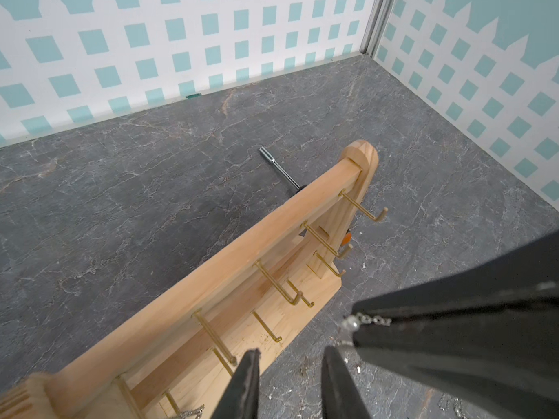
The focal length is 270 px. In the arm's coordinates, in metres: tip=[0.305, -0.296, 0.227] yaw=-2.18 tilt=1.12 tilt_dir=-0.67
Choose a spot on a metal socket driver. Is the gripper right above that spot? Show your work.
Metal socket driver: pixel (279, 168)
Going straight down, the gripper lands at: (264, 409)
Offset right in the image ≈ 0.008 m
Offset up in the image ≈ 0.296 m
Image right, in the arm's axes = (cos(yaw), sin(yaw)) = (cos(-2.18), sin(-2.18)) = (-0.572, -0.820)
Image up, in the arm's axes = (-sin(yaw), cos(yaw)) = (0.820, -0.572)
Move = offset right × image right + offset up × image up = 0.008 × (-0.572, -0.820) + 0.296 × (0.820, -0.572) = (0.238, -0.176) m
Goal = tip + move = (0.305, -0.296) + (0.238, -0.176) = (0.543, -0.472) m
Distance to move = √(0.238² + (-0.176)²) = 0.296 m
Lined up (within 0.02 m)? 0.296 ≥ 0.02, so no
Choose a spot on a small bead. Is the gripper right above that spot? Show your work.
Small bead: pixel (350, 325)
Going straight down, the gripper lands at: (264, 409)
Offset right in the image ≈ 0.018 m
Offset up in the image ≈ 0.009 m
Image right, in the arm's axes = (cos(yaw), sin(yaw)) = (cos(-2.18), sin(-2.18)) = (-0.572, -0.820)
Image up, in the arm's axes = (-sin(yaw), cos(yaw)) = (0.820, -0.572)
Move = offset right × image right + offset up × image up = 0.018 × (-0.572, -0.820) + 0.009 × (0.820, -0.572) = (-0.003, -0.020) m
Goal = tip + move = (0.305, -0.296) + (-0.003, -0.020) = (0.302, -0.316) m
Distance to move = √((-0.003)² + (-0.020)²) = 0.02022 m
Lined up (within 0.02 m)? 0.02022 ≥ 0.02, so no
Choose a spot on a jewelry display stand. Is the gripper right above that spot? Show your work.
Jewelry display stand: pixel (234, 256)
Going straight down, the gripper lands at: (264, 409)
Offset right in the image ≈ -0.027 m
Offset up in the image ≈ 0.057 m
Image right, in the arm's axes = (cos(yaw), sin(yaw)) = (cos(-2.18), sin(-2.18)) = (-0.572, -0.820)
Image up, in the arm's axes = (-sin(yaw), cos(yaw)) = (0.820, -0.572)
Move = offset right × image right + offset up × image up = -0.027 × (-0.572, -0.820) + 0.057 × (0.820, -0.572) = (0.062, -0.010) m
Goal = tip + move = (0.305, -0.296) + (0.062, -0.010) = (0.367, -0.306) m
Distance to move = √(0.062² + (-0.010)²) = 0.063 m
Lined up (within 0.02 m)? 0.063 ≥ 0.02, so no
